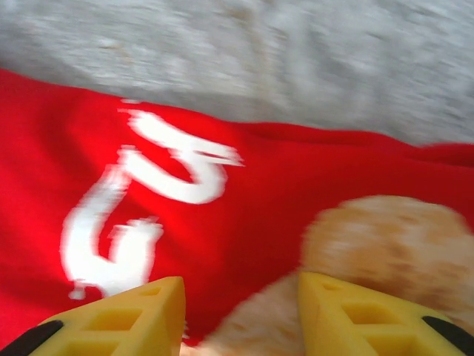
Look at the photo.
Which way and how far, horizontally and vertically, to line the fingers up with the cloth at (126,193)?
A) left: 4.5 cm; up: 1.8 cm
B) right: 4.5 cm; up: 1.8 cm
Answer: A) left: 4.5 cm; up: 1.8 cm
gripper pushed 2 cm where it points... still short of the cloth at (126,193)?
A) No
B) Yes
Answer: B) Yes
